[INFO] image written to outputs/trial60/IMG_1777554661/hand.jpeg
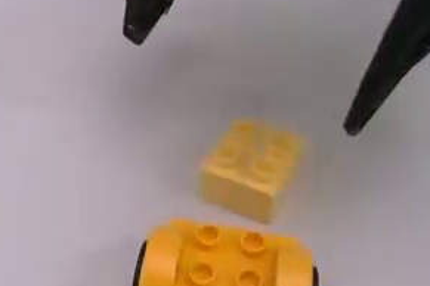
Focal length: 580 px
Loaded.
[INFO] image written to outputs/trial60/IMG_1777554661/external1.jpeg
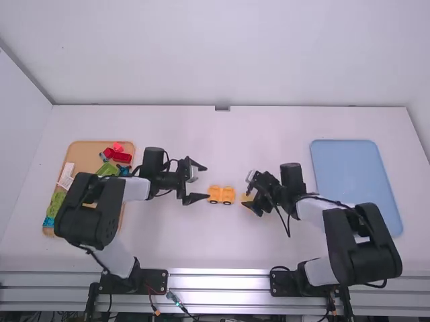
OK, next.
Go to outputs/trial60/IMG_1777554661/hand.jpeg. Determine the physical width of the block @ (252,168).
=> 34 mm.
